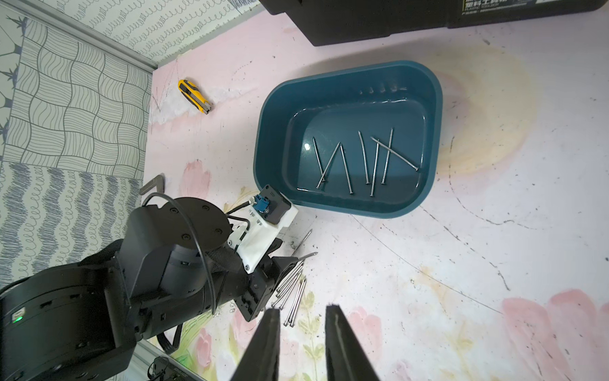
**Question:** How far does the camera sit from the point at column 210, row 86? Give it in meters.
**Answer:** About 0.536 meters.

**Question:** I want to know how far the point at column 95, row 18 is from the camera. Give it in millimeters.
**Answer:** About 551 millimeters.

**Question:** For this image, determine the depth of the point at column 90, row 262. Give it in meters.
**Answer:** About 0.202 meters.

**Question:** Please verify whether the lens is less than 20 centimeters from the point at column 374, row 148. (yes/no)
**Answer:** No.

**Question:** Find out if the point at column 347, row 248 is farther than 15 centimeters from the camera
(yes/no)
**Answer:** Yes.

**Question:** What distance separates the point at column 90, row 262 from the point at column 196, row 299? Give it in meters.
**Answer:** About 0.097 meters.

